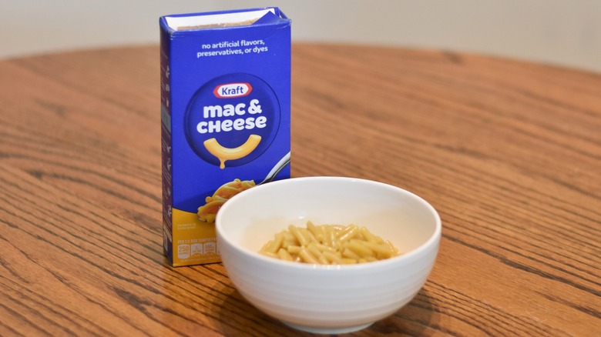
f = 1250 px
How far into the scene is the kraft mac & cheese box at (219, 118), counting from the camera? Use mm. Roughly is fine. Write numbers in words.

Nine hundred fifteen millimetres.

I'm wondering how far the white bowl at (328, 283) is from the kraft mac & cheese box at (219, 118). Use mm. Roughly is fine. Write numbers in words.

One hundred seventy-four millimetres.

the depth at the bowl rim? Use mm. Roughly is fine. Write numbers in words.

Eight hundred five millimetres.

Depth to the white bowl at (328, 283), please. Use mm. Roughly is fine. Write numbers in words.

Eight hundred five millimetres.

Tell me if the point at (517, 131) is farther away than the point at (560, 232). Return a boolean.

True

Give the depth of the point at (522, 209) relative to the camera. Use mm. Roughly is fine. Write numbers in words.

One thousand fifty-one millimetres.

